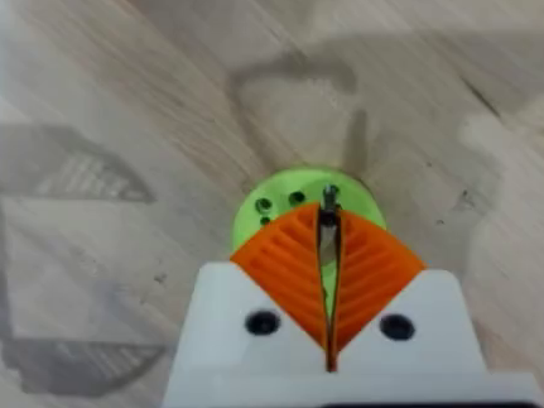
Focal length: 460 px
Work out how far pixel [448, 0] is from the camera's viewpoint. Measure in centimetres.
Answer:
Seen from the camera, pixel [448, 0] lies at a depth of 22.3 cm.
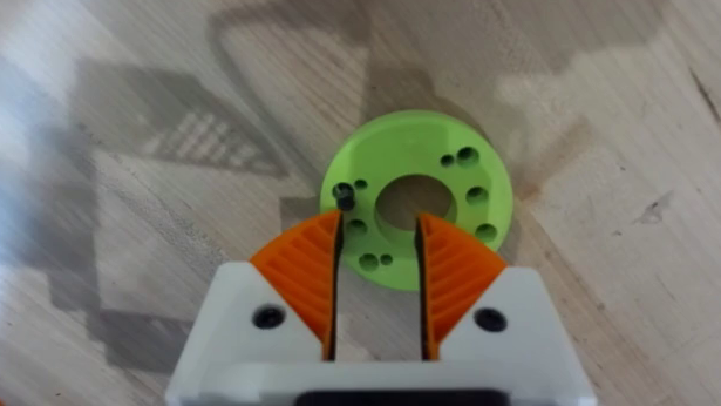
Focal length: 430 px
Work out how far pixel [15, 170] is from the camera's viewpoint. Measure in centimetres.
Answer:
Seen from the camera, pixel [15, 170] lies at a depth of 22.4 cm.
